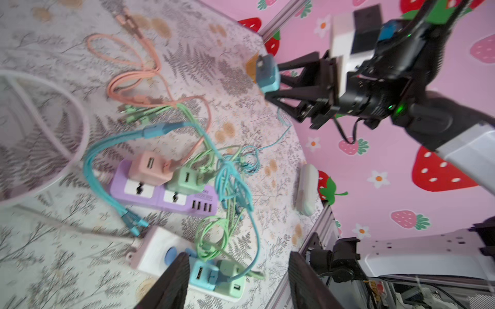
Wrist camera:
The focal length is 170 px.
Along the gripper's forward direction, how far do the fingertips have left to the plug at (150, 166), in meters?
0.118 meters.
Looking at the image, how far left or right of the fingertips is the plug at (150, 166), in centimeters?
Left 10.2 centimeters.
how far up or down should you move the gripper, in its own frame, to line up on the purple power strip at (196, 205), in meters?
Down 0.097 meters.
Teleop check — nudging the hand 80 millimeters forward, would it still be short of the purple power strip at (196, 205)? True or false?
True.
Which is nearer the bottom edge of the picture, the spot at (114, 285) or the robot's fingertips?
The spot at (114, 285).
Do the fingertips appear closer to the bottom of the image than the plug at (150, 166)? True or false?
True.
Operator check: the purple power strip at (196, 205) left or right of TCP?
Left.
